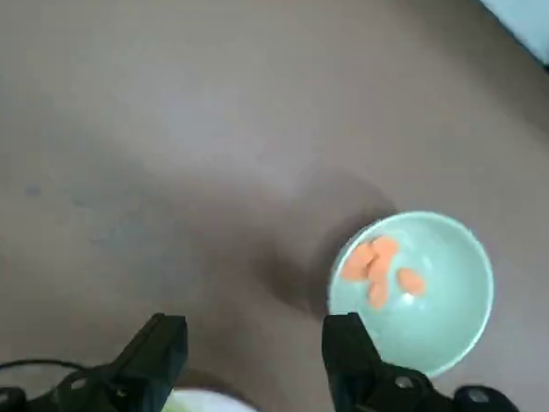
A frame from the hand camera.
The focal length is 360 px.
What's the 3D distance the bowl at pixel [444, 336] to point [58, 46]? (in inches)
14 in
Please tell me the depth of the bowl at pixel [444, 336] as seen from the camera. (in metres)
0.27 m
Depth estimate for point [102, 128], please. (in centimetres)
27 cm
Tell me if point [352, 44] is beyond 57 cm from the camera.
No
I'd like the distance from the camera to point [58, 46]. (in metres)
0.26 m
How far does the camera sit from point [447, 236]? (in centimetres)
27 cm
